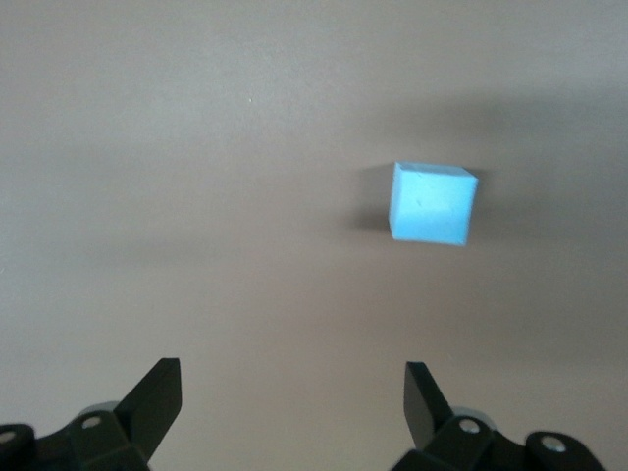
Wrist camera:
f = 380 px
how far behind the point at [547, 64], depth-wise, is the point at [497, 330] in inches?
3.3 in.
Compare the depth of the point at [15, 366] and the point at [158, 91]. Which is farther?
the point at [15, 366]
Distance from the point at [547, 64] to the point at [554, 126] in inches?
It comes to 2.1 in.
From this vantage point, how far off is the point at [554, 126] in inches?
Its depth is about 13.0 in.
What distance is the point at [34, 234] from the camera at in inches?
About 16.9 in from the camera.
